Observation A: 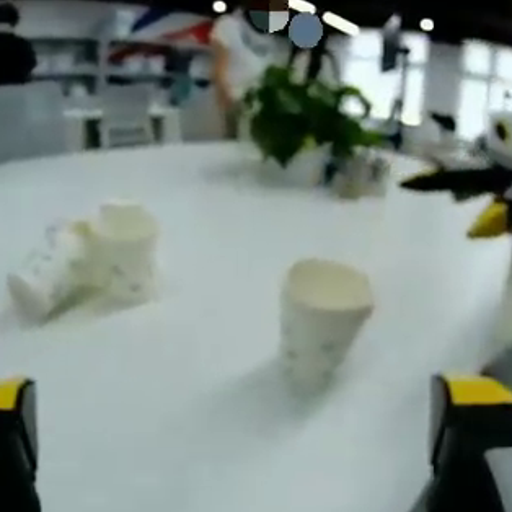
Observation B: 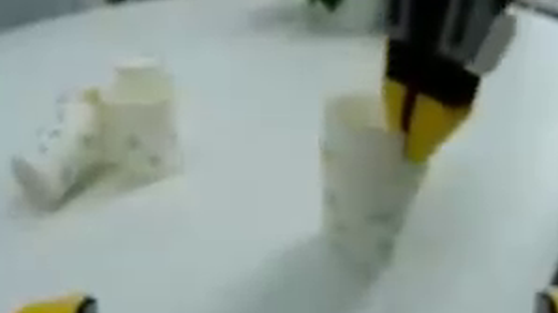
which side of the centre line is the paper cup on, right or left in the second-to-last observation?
Left
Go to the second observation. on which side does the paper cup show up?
Right
